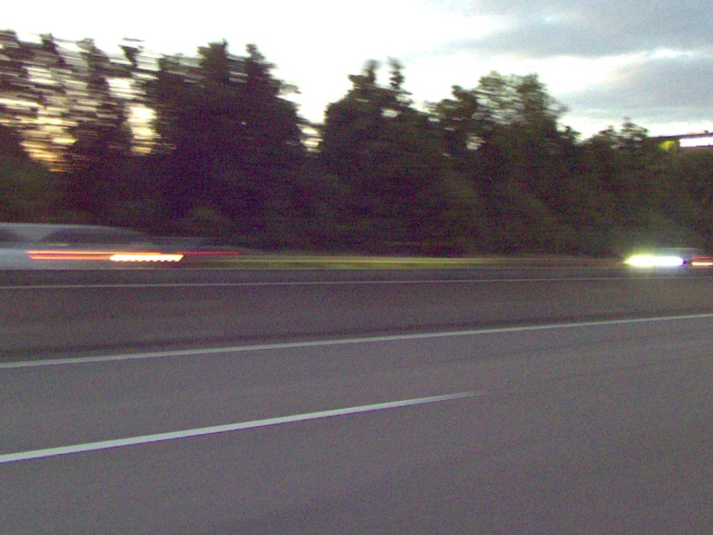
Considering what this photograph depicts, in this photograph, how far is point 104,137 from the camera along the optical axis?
3673 centimetres

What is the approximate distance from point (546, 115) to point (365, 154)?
18476 millimetres

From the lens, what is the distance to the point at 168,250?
50.6 feet

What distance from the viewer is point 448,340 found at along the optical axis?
10.8m

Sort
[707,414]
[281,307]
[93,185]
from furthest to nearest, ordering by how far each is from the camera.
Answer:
[93,185]
[281,307]
[707,414]

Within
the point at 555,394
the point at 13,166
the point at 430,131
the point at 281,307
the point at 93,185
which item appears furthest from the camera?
the point at 430,131

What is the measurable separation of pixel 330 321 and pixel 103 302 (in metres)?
3.84

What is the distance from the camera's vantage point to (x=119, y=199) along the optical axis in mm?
36397

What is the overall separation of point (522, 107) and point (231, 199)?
99.6 feet

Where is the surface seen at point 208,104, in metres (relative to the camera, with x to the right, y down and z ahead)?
(-8.77, -9.25, 38.10)

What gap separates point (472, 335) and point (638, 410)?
493 cm

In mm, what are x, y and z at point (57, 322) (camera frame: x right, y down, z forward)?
(-3990, 711, 8432)

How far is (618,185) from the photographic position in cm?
6910

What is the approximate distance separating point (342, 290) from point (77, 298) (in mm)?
4483

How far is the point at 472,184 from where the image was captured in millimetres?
50606

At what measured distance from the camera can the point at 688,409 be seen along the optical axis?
22.3 feet

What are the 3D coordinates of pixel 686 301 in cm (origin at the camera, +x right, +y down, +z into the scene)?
(828, 81, 1828)

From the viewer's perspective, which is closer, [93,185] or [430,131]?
[93,185]

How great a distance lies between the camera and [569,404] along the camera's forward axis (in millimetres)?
6711

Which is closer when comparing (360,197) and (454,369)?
(454,369)

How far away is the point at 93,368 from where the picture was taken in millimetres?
7391

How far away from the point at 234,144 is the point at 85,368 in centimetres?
3580

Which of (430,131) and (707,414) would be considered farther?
(430,131)
